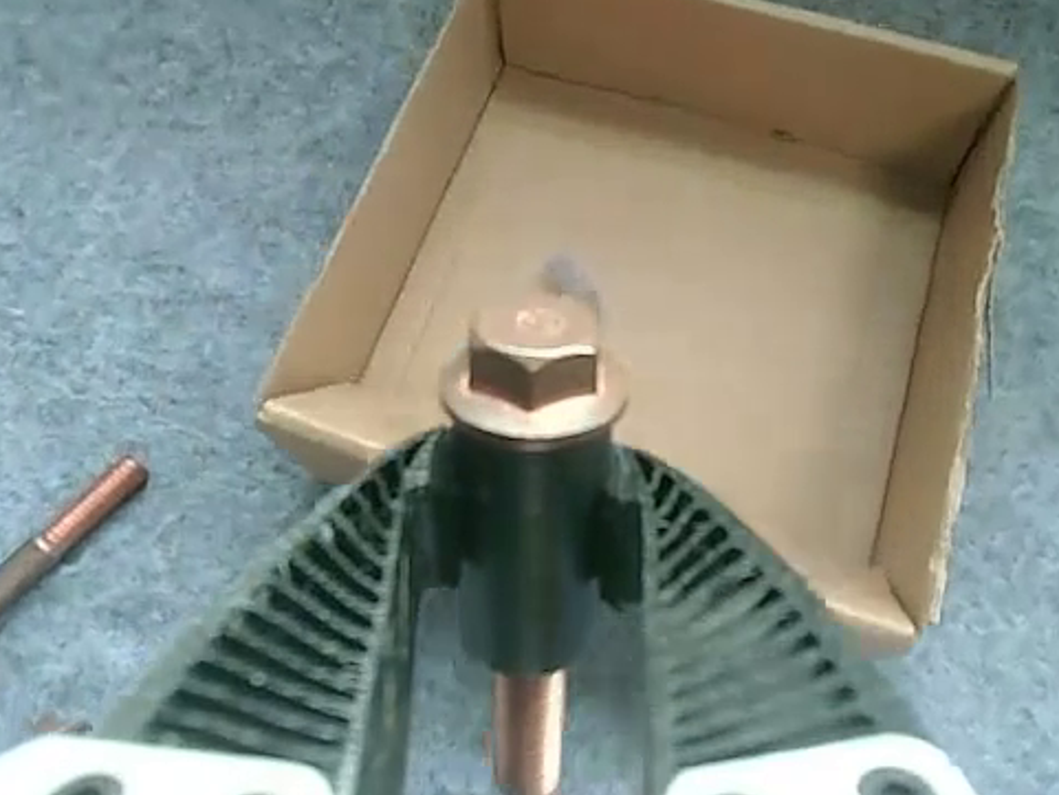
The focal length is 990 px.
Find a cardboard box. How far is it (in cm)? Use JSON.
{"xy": [769, 179], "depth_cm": 30.8}
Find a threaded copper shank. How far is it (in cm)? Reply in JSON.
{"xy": [117, 483], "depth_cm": 26.6}
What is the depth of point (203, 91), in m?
0.328
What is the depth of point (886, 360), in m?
0.283
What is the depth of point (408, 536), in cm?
10.6
